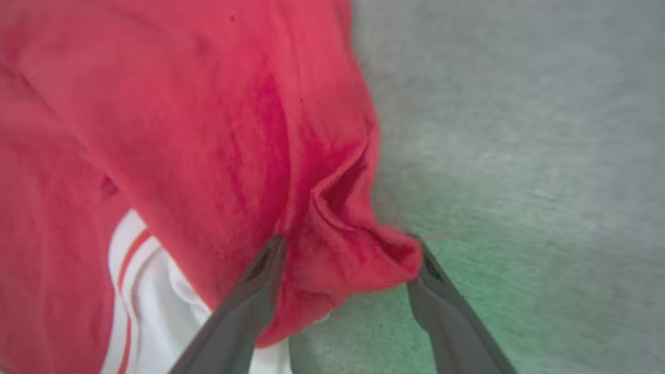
[request] how far away is point (486,205) from the camera in this shot
[reply] 10.5 centimeters
[request] distance from camera to point (527,168)?
[reply] 10.2 centimeters
[request] does the camera sit more than 19 centimeters from point (560,216)
[reply] No
[request] I need the actual distance from point (428,48) to point (560,216), not the on-screen one.
[reply] 7.8 centimeters
[request] Let me know the depth of point (606,248).
[reply] 9.5 centimeters
[request] Estimate the camera's range to point (428,48).
[reply] 10.8 centimeters
